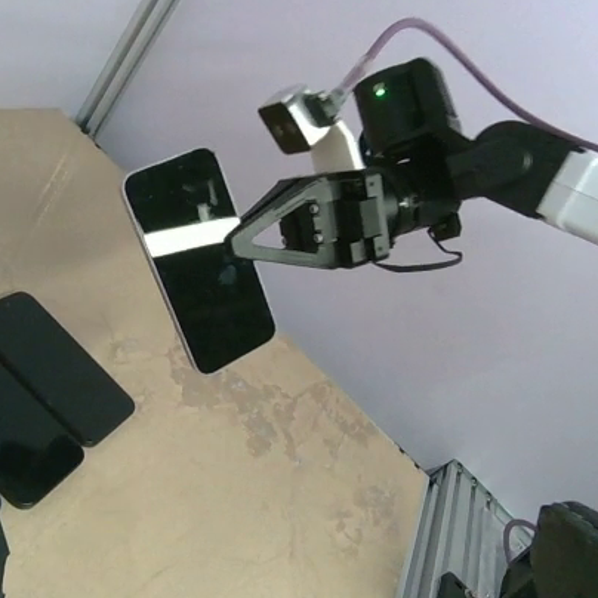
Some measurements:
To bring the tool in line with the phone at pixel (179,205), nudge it left.
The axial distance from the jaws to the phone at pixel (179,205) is 0.303 m.
